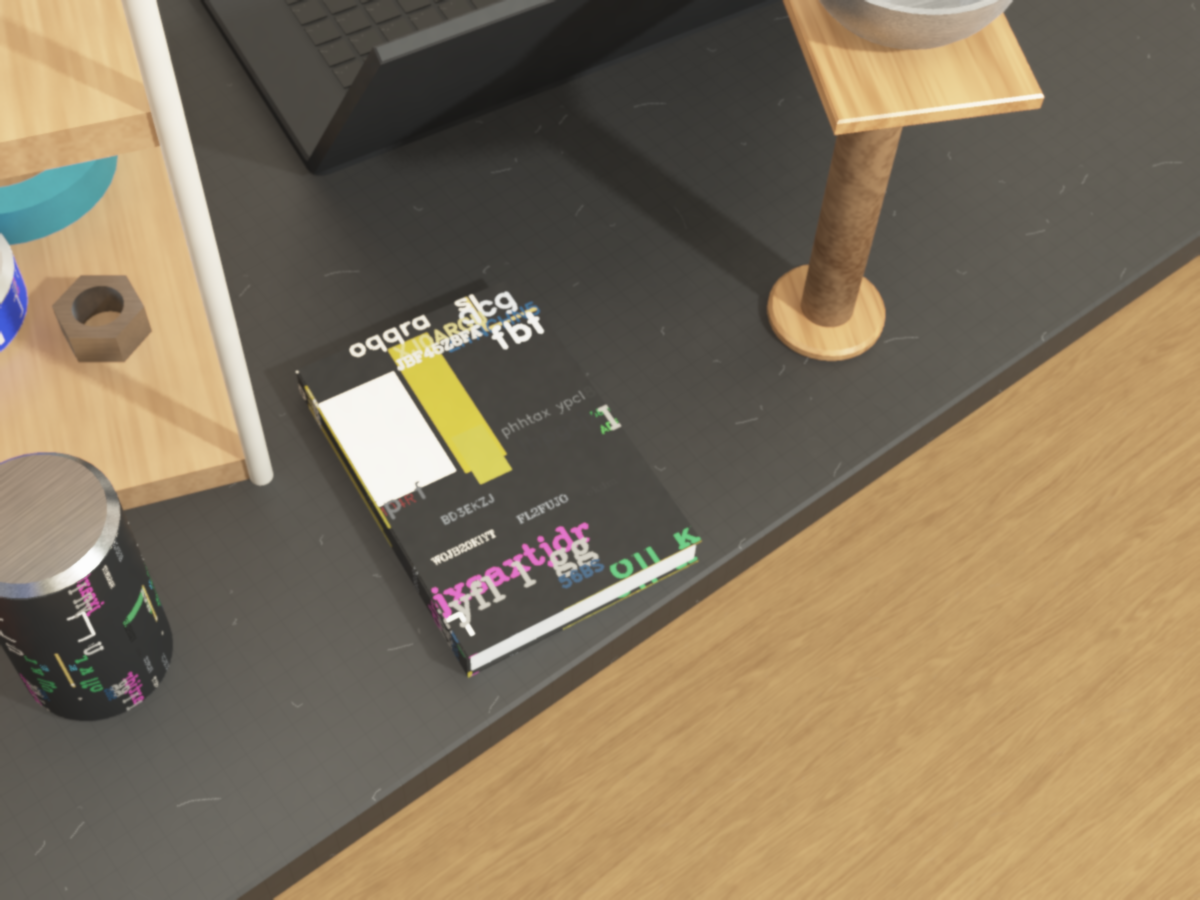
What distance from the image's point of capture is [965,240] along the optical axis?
890 millimetres

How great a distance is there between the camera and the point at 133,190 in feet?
2.845

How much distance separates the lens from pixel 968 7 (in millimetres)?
630

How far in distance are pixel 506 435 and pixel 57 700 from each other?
0.234m

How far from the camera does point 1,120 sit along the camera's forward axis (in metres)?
0.583

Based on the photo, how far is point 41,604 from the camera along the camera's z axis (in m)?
0.628

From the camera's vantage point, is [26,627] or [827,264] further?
[827,264]

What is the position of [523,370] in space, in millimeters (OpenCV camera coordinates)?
(-38, -39, 809)

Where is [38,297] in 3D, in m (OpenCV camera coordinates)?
(-0.281, -0.076, 0.826)

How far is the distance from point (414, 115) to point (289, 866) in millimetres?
380

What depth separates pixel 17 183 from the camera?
32.89 inches

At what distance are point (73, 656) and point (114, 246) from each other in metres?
0.262

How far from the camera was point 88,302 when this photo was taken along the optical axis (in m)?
0.812

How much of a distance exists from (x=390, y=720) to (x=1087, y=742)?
1.145 metres

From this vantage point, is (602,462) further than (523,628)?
Yes

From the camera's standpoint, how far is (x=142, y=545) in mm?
771

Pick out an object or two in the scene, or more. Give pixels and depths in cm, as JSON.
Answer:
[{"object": "book", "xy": [496, 473], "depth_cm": 77.6}]

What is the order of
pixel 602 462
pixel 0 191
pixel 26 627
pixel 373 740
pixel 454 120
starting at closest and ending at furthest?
1. pixel 26 627
2. pixel 373 740
3. pixel 602 462
4. pixel 0 191
5. pixel 454 120
